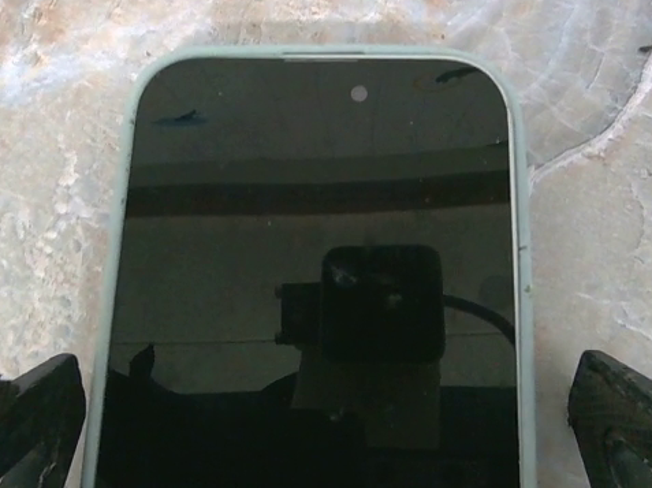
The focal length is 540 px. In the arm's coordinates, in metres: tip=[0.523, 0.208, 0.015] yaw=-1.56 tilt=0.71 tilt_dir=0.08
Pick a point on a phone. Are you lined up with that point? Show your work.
Phone: pixel (312, 271)
Where the gripper would land if lowered straight down: (328, 383)
Error right in the image ~ -0.003 m
Error up in the image ~ 0.019 m
Image right, in the arm's axes = (cos(yaw), sin(yaw)) = (cos(-1.56), sin(-1.56)) = (0.011, -1.000)
Image up, in the arm's axes = (-sin(yaw), cos(yaw)) = (1.000, 0.011)
Move = error right * image right + error up * image up = -0.003 * (0.011, -1.000) + 0.019 * (1.000, 0.011) = (0.019, 0.003) m
New position = tip + move = (0.523, 0.208) + (0.019, 0.003) = (0.542, 0.211) m
Length of the move = sqrt(0.019**2 + 0.003**2) = 0.019 m
Lined up (within 0.02 m)? 0.019 < 0.02, so yes
